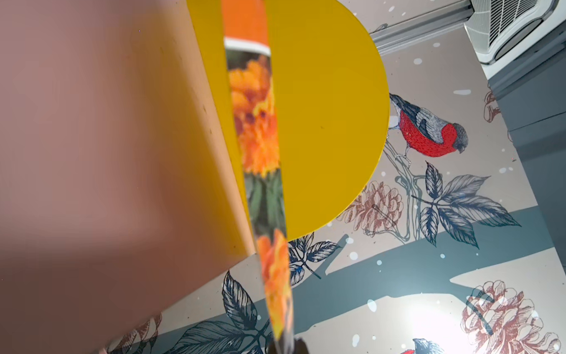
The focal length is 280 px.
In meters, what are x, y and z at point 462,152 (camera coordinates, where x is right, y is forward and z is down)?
(0.392, 0.610, -0.050)

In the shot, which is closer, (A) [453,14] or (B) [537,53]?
(A) [453,14]

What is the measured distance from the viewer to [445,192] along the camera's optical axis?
0.602 m

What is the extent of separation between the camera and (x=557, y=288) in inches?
21.93

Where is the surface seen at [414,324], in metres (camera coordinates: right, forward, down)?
(0.277, 0.572, 0.291)

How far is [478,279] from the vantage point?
0.573 metres

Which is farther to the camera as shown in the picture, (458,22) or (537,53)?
(537,53)

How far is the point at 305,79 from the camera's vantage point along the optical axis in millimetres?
220

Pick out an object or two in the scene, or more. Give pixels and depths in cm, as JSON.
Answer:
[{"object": "seed bag", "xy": [256, 129], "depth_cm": 5.9}]

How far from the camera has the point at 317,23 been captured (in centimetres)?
22.5

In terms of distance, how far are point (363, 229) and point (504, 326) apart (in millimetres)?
338

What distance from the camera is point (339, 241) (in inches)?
23.89

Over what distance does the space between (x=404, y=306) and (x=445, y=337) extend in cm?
9.7

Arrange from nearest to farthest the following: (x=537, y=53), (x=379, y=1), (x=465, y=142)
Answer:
(x=379, y=1)
(x=465, y=142)
(x=537, y=53)

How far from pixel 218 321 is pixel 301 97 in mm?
546

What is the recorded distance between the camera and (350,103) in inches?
8.45

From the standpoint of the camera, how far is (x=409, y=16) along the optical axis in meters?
0.619

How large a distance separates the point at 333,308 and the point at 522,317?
0.386m
